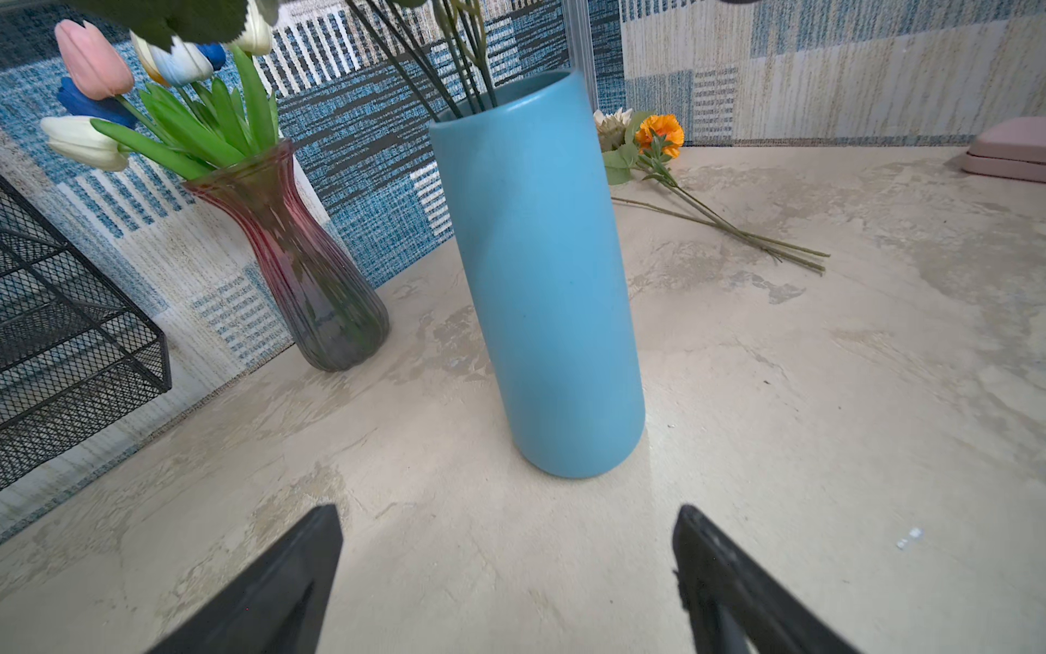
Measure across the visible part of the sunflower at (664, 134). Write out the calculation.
Real size ≈ 7.5 cm
Endpoints: (639, 128), (683, 139)
Size in the image = sqrt((683 - 639)^2 + (139 - 128)^2) = 45 px
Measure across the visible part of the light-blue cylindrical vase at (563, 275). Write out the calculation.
Real size ≈ 7.8 cm
Endpoints: (473, 298), (622, 260)
Size in the image = sqrt((622 - 473)^2 + (298 - 260)^2) = 154 px
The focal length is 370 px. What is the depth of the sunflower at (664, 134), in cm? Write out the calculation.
Depth = focal length * real size / size in the image = 370 * 7.5 / 45 = 61.7 cm
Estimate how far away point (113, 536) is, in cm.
33.3
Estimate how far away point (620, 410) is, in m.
0.22
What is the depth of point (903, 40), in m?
0.44
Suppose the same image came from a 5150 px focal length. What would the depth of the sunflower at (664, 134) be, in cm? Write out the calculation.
Depth = focal length * real size / size in the image = 5150 * 7.5 / 45 = 858.3 cm
